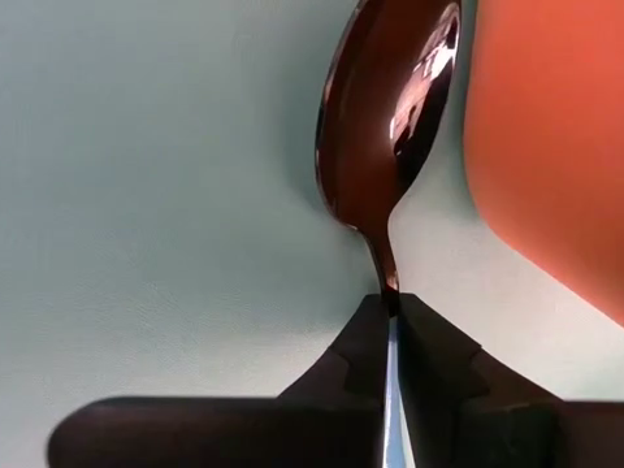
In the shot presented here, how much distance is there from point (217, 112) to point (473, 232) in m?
0.09

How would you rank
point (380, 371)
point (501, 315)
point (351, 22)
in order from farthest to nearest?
point (501, 315) → point (351, 22) → point (380, 371)

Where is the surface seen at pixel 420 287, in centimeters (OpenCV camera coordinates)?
(3.3, 1.6, 12.6)

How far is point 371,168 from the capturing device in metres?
0.10

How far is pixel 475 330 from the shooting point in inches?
5.69

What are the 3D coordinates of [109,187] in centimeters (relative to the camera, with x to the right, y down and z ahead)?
(-3.8, -0.9, 8.3)

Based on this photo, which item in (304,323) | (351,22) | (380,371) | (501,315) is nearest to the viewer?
(380,371)

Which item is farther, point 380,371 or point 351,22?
point 351,22

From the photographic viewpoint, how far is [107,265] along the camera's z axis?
0.287 feet

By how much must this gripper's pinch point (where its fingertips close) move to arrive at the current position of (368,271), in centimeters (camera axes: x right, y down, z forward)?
(-0.4, -1.0, 0.6)

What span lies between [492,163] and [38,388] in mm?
112

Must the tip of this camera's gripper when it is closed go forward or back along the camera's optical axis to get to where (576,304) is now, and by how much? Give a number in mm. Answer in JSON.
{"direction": "forward", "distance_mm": 60}

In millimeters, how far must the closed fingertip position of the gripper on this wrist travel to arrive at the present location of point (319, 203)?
33

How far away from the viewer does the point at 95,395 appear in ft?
0.32

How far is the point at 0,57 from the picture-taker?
0.07m

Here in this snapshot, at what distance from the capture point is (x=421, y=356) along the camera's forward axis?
0.242 feet

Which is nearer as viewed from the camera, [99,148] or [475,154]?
[99,148]

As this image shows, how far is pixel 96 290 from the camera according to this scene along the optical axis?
0.291 feet

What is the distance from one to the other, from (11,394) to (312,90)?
88mm

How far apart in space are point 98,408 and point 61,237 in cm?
5.7

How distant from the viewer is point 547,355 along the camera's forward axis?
0.17 m

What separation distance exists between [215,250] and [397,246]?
5.0 cm

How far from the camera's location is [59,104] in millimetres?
76

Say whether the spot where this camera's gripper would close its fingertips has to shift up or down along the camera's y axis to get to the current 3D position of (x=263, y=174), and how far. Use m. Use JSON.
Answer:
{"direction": "up", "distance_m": 0.033}

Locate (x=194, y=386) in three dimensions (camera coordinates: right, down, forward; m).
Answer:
(-0.028, 0.037, 0.105)

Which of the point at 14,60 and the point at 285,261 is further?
the point at 285,261

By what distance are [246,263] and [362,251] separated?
0.101 feet
